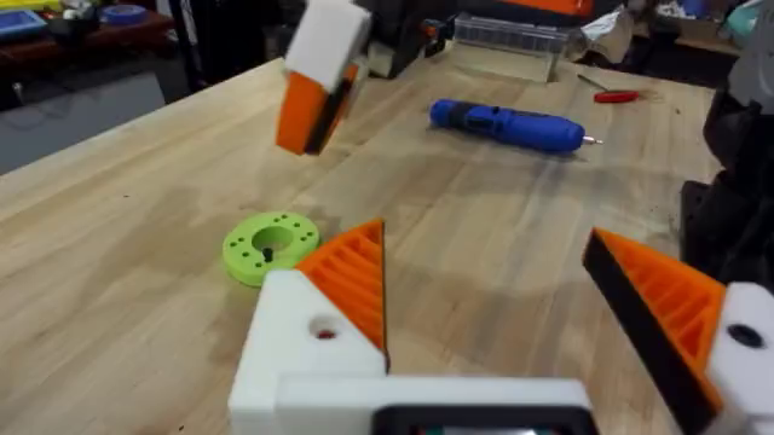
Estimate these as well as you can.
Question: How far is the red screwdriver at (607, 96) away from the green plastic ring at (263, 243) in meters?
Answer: 0.615

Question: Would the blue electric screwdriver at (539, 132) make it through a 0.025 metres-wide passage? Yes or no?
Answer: no

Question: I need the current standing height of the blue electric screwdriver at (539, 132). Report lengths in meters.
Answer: 0.039

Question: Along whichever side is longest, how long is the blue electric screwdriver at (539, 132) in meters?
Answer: 0.242

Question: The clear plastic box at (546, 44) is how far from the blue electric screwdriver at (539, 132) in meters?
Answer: 0.268

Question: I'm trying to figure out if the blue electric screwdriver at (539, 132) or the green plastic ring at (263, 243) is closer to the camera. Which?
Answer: green plastic ring

